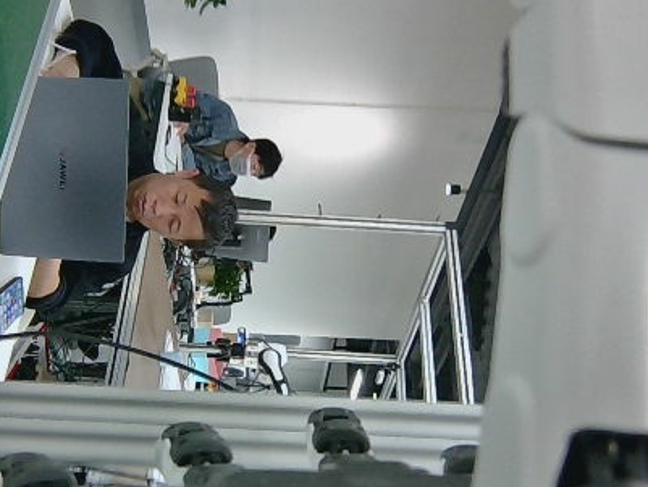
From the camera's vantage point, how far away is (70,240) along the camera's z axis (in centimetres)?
126.8

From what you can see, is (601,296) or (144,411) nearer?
(601,296)

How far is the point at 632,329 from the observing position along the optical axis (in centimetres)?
7.0

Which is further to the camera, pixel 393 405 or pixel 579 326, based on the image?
pixel 393 405

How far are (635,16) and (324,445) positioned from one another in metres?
0.149

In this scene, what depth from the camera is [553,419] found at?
70 millimetres

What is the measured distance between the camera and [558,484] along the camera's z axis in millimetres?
70

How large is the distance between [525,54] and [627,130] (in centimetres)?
1.6

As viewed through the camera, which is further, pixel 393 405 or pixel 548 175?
pixel 393 405

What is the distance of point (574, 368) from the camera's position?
70 millimetres

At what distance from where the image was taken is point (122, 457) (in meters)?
0.579

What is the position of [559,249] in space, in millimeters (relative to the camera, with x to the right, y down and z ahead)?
(22, 1, 73)

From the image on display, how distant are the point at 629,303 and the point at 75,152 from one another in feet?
4.219

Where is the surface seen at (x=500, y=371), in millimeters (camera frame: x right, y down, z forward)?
(18, 13, 77)

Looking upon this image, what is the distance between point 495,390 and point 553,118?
2.8cm

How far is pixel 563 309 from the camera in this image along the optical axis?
71 mm

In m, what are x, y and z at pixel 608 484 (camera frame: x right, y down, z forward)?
(0.025, 0.021, 0.067)

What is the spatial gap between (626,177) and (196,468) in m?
0.113

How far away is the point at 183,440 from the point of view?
0.195 m

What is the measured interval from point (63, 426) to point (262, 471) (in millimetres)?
536

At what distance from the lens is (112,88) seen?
1241 mm
